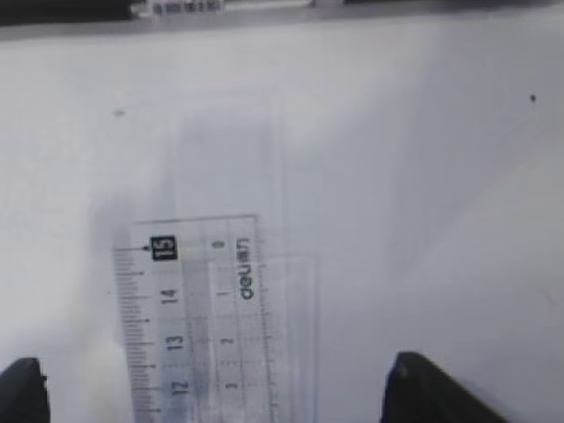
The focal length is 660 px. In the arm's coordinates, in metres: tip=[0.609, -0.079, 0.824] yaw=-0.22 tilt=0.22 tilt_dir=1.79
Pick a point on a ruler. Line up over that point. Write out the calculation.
Ruler: at (195, 314)
Spot straight below the gripper: (214, 352)
Error right in the picture: about -0.004 m
Error up in the picture: about 0.008 m
Picture right, in the arm's axes = (cos(yaw), sin(yaw)) = (cos(-0.22), sin(-0.22)) = (0.976, -0.218)
Picture up, in the arm's axes = (-sin(yaw), cos(yaw)) = (0.218, 0.976)
Move = error right * picture right + error up * picture up = -0.004 * (0.976, -0.218) + 0.008 * (0.218, 0.976) = (-0.002, 0.009) m
Target = tip + move = (0.609, -0.079) + (-0.002, 0.009) = (0.607, -0.070) m
Distance to move = sqrt((-0.002)^2 + 0.009^2) = 0.009 m
Lined up before moving (within 0.02 m)? 0.009 < 0.02, so yes
